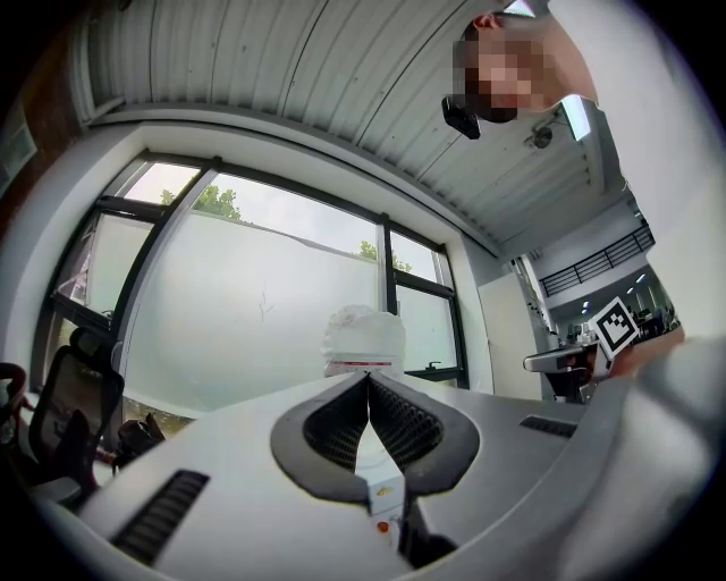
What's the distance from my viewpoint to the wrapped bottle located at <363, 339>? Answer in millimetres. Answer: approx. 459 mm
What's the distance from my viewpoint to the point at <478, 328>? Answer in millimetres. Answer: approx. 1449 mm
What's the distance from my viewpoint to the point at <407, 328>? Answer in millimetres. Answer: approx. 1330 mm
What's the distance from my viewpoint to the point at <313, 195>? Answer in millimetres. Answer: approx. 1375 mm
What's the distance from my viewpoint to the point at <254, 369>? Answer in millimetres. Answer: approx. 780 mm
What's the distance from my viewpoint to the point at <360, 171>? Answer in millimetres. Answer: approx. 1322 mm
